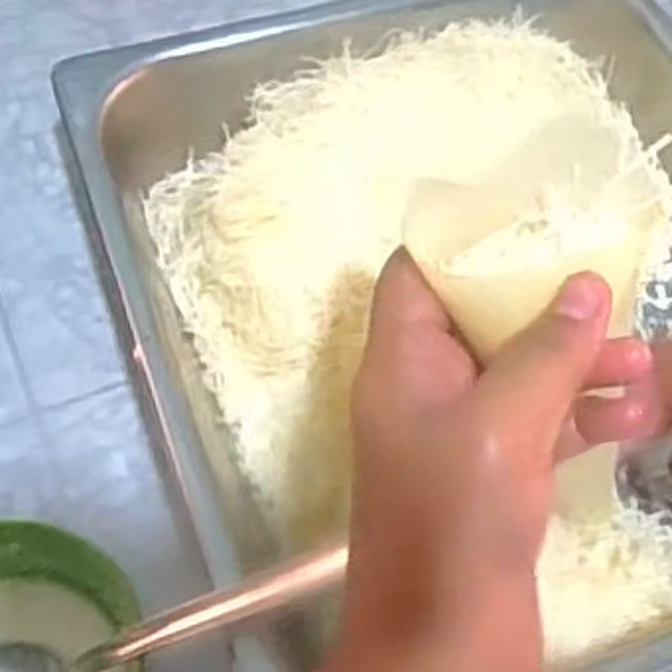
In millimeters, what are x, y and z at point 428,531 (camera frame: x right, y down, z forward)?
(22, 46, 264)

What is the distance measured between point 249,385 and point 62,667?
0.128m

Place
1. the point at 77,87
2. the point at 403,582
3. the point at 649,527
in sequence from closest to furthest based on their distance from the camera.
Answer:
the point at 403,582 → the point at 649,527 → the point at 77,87

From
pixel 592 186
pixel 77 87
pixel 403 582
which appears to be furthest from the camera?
pixel 77 87

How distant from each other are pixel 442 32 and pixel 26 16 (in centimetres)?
22.7

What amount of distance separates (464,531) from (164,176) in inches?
11.22

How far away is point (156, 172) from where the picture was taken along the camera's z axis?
49.9 cm

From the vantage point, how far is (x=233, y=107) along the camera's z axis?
510mm

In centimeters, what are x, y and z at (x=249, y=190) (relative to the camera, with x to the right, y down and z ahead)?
(-3.3, -5.5, 43.9)

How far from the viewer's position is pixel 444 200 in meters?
0.315

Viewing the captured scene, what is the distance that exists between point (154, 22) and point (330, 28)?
118 mm

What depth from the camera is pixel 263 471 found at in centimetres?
42.2

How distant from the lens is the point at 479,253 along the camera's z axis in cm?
31.2

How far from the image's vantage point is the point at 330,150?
45.0 cm

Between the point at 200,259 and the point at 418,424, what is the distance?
0.195 m

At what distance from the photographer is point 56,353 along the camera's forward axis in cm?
47.0

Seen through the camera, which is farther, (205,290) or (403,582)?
(205,290)

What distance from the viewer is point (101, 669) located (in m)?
0.365

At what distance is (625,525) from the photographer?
15.97 inches

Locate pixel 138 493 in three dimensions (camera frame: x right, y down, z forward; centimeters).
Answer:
(-7.5, 6.1, 43.8)

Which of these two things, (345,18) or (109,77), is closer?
(109,77)

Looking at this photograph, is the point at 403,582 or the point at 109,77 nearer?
the point at 403,582

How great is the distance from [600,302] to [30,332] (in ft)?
0.882
